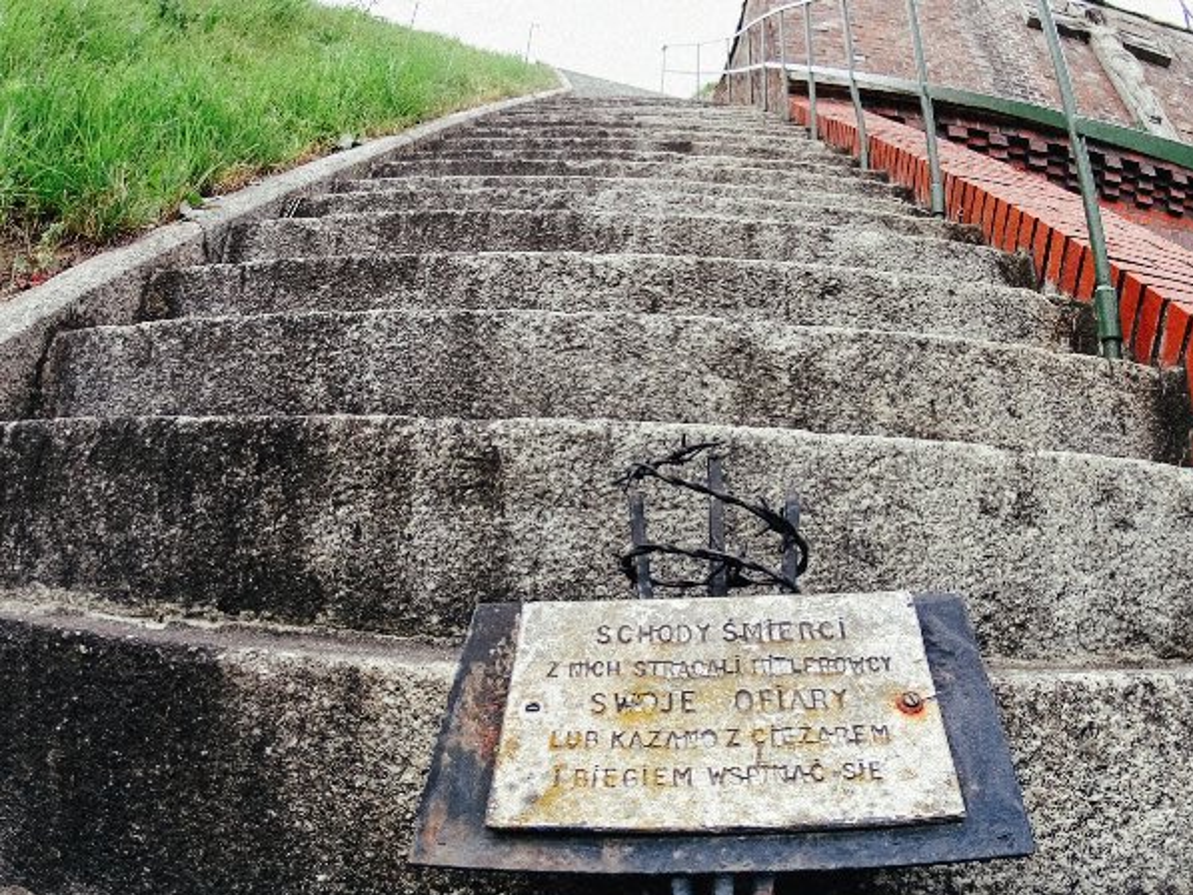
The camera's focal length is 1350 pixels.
What size is the memorial plaque along its longest edge?
A) 37 cm
B) 21 cm
-> A)
which one closer to camera, the weathered concrete step seen at (614, 374) or the rusty metal plaque frame?
A) the weathered concrete step
B) the rusty metal plaque frame
-> B)
How long is it, the weathered concrete step seen at (614, 374)?
A) 74 cm
B) 159 cm
-> B)
depth of the memorial plaque
A) 61 cm
B) 212 cm
C) 114 cm
-> C)
How long is the rusty metal plaque frame, measured along its longest visible side?
A) 22 cm
B) 48 cm
-> B)
If you measured straight from the weathered concrete step seen at (614, 374) to the rusty metal plaque frame seen at (720, 852) with a ruler, what would you get?
A) 97 cm
B) 194 cm
-> A)
